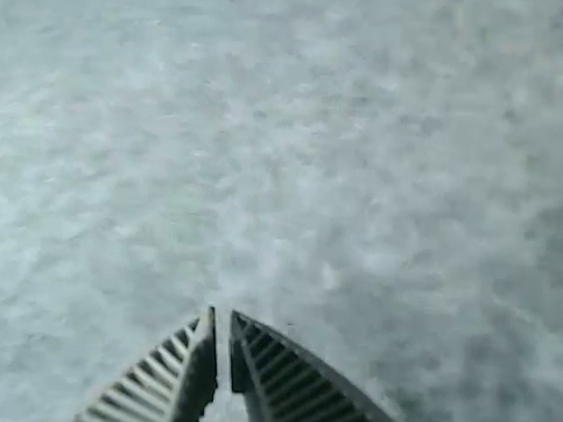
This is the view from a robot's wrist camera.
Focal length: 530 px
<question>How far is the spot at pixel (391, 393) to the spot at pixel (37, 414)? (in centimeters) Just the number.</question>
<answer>12.8</answer>
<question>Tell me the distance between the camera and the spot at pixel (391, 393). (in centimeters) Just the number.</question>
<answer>16.2</answer>
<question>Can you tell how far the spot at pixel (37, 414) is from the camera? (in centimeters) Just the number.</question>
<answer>18.9</answer>
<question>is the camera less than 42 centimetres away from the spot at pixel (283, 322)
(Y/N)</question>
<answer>Y</answer>
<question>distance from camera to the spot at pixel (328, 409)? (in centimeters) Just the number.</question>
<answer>8.9</answer>
